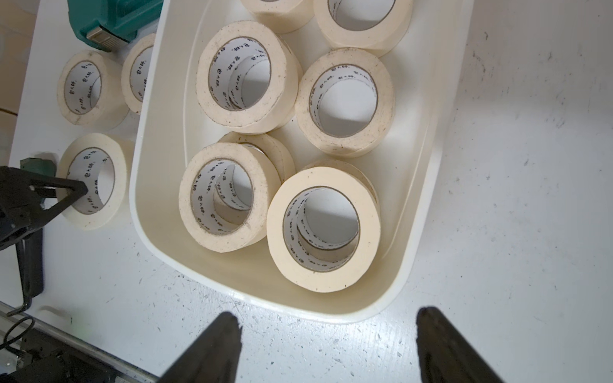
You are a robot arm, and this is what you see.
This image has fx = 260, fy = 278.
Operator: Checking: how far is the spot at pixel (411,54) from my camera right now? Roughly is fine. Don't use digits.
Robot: Thirty-one centimetres.
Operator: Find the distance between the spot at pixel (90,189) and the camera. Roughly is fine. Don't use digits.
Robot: Forty-one centimetres.
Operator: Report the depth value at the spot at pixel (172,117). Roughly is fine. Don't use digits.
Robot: Thirty-five centimetres.
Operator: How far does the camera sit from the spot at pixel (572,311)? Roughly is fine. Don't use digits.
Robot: Twenty-six centimetres.
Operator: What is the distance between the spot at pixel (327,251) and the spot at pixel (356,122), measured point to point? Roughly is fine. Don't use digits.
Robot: Fifteen centimetres.
